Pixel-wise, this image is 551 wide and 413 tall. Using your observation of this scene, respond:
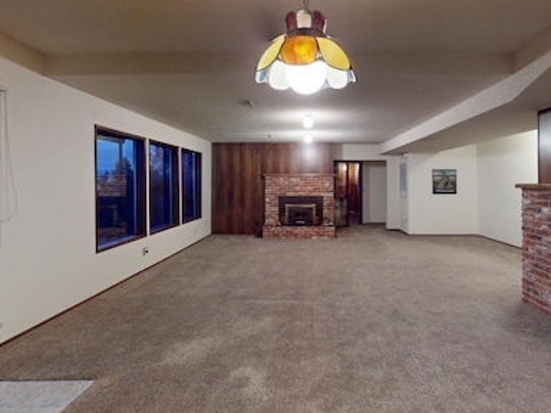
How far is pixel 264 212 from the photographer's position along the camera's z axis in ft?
30.5

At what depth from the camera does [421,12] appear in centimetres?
237

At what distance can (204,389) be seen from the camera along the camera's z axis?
7.84 ft

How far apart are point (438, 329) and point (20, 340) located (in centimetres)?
356

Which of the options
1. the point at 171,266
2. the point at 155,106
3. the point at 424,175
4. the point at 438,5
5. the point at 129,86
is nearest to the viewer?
the point at 438,5

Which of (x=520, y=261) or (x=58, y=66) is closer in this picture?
(x=58, y=66)

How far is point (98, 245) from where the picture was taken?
15.2ft

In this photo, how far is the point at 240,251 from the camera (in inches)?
282

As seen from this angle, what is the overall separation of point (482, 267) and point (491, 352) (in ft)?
10.3

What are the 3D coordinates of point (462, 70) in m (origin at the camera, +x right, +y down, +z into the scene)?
(1.68, -1.21, 3.14)

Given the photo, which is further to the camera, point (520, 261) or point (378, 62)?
point (520, 261)

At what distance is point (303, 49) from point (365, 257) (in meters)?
5.14

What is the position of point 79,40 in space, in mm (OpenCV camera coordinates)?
(-1548, -1331, 3134)

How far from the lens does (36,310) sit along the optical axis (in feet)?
11.8

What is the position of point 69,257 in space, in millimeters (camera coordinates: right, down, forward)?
(-2096, 528, 4043)

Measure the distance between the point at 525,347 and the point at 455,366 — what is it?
2.41ft

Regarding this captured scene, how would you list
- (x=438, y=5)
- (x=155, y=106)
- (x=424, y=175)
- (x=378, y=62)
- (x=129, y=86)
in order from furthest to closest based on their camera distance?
(x=424, y=175) > (x=155, y=106) > (x=129, y=86) > (x=378, y=62) > (x=438, y=5)

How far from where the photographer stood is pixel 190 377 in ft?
8.33

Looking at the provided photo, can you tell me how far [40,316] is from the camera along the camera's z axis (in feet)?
11.9

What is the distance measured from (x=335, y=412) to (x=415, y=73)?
9.06 ft

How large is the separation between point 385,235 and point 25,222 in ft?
23.8

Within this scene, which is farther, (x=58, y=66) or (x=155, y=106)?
(x=155, y=106)

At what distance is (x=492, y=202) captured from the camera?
7.86 m
